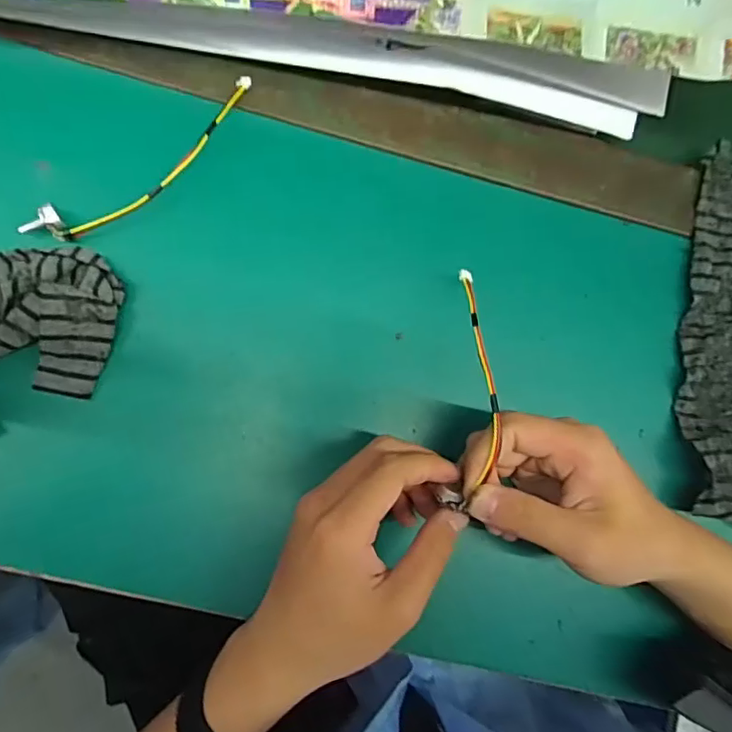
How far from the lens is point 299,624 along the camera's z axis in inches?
10.56

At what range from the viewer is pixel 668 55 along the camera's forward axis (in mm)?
317

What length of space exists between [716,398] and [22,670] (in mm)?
1170

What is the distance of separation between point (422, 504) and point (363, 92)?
0.859 ft

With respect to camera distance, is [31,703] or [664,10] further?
[31,703]

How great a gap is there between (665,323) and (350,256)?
0.733 ft

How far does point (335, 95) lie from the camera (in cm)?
36.1

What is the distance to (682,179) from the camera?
1.254 feet

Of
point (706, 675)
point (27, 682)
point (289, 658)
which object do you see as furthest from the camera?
point (27, 682)

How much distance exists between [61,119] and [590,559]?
0.409 m

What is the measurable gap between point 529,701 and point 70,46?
52.2cm

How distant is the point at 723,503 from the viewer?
341 mm

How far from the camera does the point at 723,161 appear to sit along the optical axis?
38.6 centimetres

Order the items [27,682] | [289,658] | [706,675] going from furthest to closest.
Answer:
[27,682]
[706,675]
[289,658]

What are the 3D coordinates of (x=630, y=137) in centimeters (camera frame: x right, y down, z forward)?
(17.4, -15.0, 37.1)

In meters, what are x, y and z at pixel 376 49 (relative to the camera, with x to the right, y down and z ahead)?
(0.006, -0.187, 0.332)

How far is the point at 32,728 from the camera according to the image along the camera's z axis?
3.226 ft

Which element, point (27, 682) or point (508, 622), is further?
point (27, 682)

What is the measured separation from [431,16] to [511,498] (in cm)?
25.5

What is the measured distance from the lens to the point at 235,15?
0.981ft

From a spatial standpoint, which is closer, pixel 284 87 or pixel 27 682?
pixel 284 87

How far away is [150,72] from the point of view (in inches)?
13.93

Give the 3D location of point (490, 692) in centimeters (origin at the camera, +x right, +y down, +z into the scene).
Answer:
(8.7, 23.0, 38.9)
